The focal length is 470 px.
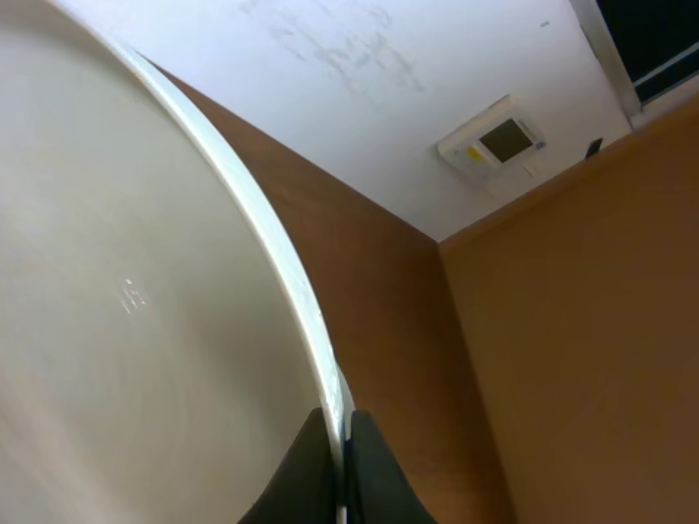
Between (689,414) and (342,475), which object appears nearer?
(342,475)

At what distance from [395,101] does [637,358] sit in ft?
1.60

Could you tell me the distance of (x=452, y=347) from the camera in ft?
2.55

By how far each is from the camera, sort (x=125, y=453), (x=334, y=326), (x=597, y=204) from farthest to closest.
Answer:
(x=597, y=204) → (x=334, y=326) → (x=125, y=453)

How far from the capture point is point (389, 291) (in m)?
0.70

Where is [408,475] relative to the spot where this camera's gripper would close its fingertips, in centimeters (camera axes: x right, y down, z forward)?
(6.9, 20.6, 43.9)

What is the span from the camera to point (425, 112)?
651mm

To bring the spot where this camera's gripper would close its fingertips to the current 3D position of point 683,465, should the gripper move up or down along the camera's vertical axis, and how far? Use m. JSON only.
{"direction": "down", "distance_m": 0.221}

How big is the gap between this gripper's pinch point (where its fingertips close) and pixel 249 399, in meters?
0.04

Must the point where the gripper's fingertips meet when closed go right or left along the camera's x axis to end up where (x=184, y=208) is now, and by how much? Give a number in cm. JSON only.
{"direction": "left", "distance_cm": 3.9}

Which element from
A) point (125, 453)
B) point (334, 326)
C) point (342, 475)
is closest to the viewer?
point (342, 475)

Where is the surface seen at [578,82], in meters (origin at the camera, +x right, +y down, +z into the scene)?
(0.313, -0.246, 0.648)

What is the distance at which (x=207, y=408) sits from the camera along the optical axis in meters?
0.14

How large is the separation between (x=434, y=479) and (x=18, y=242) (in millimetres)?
544

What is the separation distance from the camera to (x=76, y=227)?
0.436 feet

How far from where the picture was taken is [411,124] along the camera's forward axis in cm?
66.5

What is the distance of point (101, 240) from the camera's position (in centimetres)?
13.2

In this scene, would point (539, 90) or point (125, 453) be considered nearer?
point (125, 453)

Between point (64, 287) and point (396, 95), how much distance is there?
0.55 meters

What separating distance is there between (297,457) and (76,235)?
10.2cm

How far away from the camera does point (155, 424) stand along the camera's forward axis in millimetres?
145

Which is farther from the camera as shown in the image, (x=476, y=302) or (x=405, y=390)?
(x=476, y=302)

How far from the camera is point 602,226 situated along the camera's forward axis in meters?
0.75

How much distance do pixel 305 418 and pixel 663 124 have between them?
2.750 feet

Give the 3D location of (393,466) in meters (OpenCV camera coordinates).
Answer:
(0.006, 0.030, 0.069)

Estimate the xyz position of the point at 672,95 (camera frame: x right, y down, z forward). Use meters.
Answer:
(0.498, -0.258, 0.735)

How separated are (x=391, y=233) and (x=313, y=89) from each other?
29.1 centimetres
